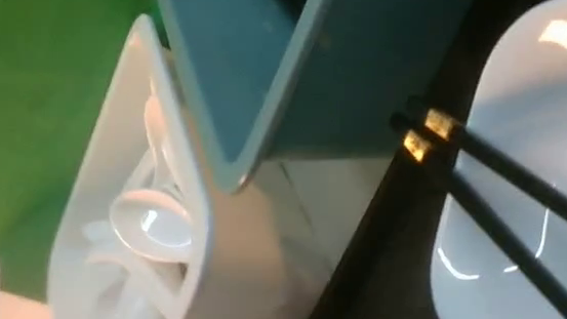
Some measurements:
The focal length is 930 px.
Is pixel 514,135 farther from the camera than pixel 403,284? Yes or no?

no

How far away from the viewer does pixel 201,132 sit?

17.7 inches

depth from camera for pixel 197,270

17.0 inches

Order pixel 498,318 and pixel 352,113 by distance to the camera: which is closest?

pixel 498,318

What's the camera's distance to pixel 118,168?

27.7 inches

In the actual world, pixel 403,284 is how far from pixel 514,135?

4.2 inches

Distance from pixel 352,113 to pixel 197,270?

4.0 inches

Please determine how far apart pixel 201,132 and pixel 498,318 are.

7.6 inches

